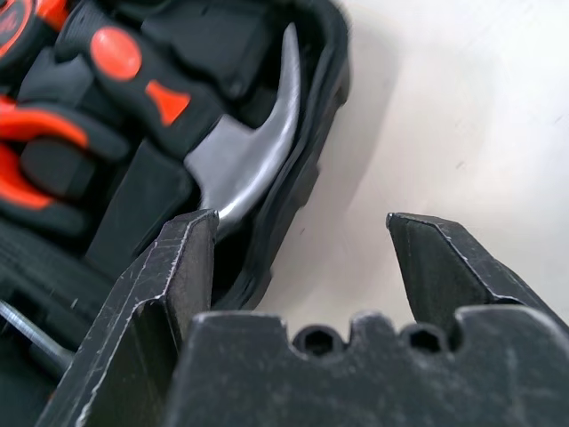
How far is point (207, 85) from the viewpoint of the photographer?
0.136 m

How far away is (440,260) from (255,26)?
4.35 inches

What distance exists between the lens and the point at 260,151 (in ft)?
0.389

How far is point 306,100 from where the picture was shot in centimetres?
12.0

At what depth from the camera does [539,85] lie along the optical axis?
125 mm

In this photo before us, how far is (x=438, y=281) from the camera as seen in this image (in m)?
0.077

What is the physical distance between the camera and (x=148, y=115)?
13.8 cm

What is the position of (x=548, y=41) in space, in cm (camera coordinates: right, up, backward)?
(9.7, 6.1, -12.7)

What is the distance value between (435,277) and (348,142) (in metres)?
0.074

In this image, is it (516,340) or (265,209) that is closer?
(516,340)

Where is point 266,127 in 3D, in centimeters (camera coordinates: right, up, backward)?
(-0.5, 2.8, -12.0)

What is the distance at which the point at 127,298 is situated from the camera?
60mm

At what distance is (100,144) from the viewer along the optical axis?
0.471 ft

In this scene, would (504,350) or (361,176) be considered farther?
(361,176)

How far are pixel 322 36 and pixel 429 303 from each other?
93mm

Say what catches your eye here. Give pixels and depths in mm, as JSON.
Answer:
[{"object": "steel-headed hammer", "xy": [254, 173], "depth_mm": 117}]

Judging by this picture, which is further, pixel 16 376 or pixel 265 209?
pixel 16 376
